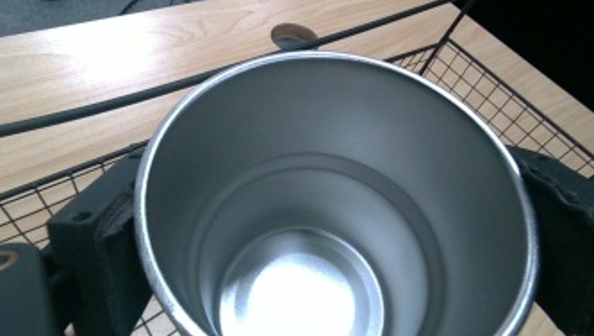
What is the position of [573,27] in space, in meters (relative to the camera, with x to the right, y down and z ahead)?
(0.531, -0.269, 0.724)

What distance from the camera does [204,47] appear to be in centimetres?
35.2

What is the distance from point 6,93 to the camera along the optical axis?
0.283m

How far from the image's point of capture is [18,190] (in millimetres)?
153

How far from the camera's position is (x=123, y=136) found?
0.919 ft

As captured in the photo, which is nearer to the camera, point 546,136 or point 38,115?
point 38,115

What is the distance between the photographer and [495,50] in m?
0.450

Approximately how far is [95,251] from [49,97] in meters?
0.275

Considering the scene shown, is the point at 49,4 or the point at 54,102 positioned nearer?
the point at 54,102

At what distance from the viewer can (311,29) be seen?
0.400 metres

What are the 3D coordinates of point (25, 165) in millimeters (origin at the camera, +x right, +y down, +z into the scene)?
(-174, -2, 252)

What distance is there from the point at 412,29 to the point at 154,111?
0.996 ft

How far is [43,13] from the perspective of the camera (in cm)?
136.0

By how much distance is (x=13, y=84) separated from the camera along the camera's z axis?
0.288 metres

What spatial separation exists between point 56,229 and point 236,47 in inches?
12.61

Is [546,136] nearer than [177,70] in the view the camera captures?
No

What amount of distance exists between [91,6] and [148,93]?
5.122 feet

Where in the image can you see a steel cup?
(332,217)
